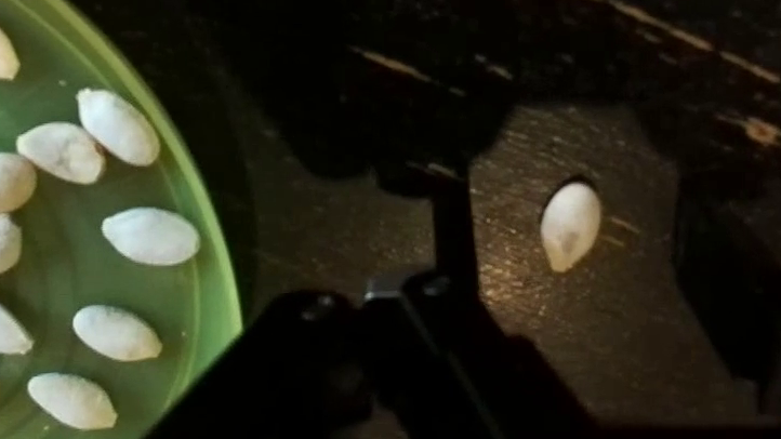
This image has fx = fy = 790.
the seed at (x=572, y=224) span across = 1.3 cm
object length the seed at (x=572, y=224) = 2.2 cm
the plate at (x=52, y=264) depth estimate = 17.4 cm
